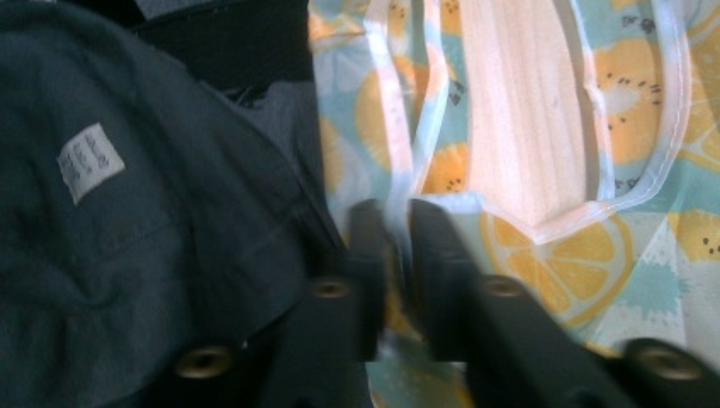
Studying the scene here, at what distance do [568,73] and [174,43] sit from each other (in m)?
0.300

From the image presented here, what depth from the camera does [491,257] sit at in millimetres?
102

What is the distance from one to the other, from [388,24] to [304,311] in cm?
12.1

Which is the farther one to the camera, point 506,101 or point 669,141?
point 506,101

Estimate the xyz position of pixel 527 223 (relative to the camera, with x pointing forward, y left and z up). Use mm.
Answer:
(107, -49, -6)

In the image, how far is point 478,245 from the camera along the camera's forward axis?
4.04 inches

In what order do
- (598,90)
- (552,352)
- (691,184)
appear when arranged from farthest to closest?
(598,90), (691,184), (552,352)

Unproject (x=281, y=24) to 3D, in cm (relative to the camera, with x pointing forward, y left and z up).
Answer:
(29.6, 6.3, 14.4)

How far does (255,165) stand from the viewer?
0.211 metres

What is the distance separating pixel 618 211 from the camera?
9.9 centimetres

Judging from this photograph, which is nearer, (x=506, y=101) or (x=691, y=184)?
(x=691, y=184)

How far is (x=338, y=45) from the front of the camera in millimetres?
140

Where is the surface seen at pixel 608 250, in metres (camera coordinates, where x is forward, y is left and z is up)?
(0.096, -0.065, -0.012)

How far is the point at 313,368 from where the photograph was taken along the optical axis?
52 mm

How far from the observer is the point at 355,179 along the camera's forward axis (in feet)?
0.401

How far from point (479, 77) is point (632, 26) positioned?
2.47 inches

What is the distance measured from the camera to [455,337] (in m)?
0.076

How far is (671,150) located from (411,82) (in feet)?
0.261

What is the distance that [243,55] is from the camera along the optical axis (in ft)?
0.956

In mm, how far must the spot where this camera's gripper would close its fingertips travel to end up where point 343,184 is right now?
23

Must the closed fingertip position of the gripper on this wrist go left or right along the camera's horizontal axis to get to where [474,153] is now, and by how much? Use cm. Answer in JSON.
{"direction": "right", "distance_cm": 2.8}

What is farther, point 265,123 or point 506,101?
point 265,123

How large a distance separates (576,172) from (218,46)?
28.4 cm

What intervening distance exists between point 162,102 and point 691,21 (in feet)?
0.806

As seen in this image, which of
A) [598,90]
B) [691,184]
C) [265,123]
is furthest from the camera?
[265,123]

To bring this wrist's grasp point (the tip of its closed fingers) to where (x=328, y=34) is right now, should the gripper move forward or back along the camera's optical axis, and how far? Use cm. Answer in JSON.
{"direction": "forward", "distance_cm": 3.0}

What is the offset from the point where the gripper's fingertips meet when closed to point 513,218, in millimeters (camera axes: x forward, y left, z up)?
(-5, -36, 2)
